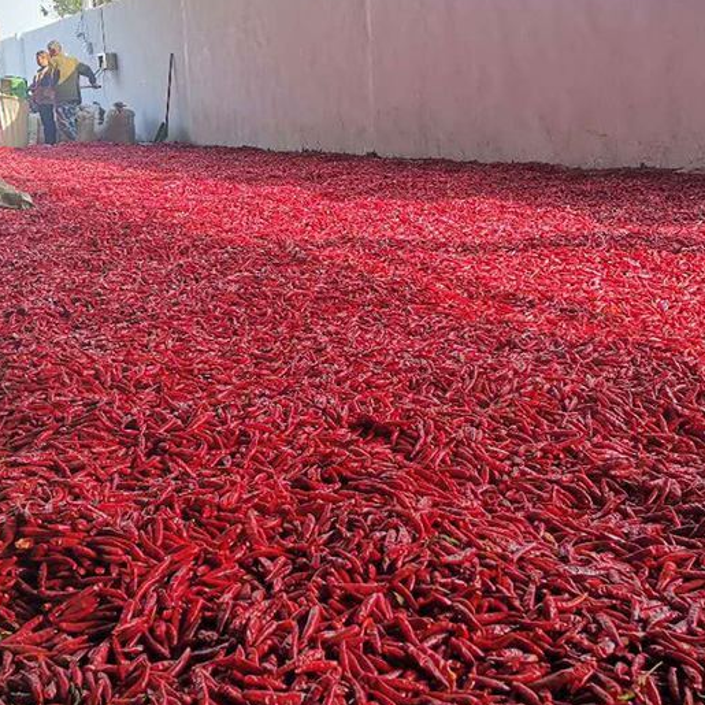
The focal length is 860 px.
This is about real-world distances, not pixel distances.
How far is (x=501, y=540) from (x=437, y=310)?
7.40 ft

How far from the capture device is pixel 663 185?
8.40m

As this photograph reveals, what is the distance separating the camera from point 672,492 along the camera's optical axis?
8.51 ft

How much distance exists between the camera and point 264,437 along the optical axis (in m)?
2.98

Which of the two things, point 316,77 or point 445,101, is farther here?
point 316,77

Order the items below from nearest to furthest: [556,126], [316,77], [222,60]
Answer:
1. [556,126]
2. [316,77]
3. [222,60]

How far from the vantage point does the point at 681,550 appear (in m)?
2.27

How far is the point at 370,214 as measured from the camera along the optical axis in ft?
25.1

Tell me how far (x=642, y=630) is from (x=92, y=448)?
73.9 inches

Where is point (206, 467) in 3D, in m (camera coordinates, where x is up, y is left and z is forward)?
(-0.37, 0.48, 2.81)

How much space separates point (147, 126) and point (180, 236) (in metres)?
16.3

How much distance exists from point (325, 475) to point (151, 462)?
584 millimetres

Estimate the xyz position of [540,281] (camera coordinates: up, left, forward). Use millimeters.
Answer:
(410, -1076, 4930)

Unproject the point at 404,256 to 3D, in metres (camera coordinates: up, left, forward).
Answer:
(0.64, -0.35, 5.74)

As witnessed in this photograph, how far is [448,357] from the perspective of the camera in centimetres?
370

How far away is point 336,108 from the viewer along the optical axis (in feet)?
48.4

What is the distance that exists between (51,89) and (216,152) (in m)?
5.47

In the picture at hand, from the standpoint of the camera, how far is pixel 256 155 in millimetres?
15444

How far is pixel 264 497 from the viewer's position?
2593 mm

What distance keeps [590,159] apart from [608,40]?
4.46 ft

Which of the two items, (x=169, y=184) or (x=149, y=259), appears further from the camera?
(x=169, y=184)

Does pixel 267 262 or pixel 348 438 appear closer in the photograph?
pixel 348 438

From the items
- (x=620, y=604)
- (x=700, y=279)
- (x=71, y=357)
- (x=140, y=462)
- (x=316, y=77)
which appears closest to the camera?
(x=620, y=604)
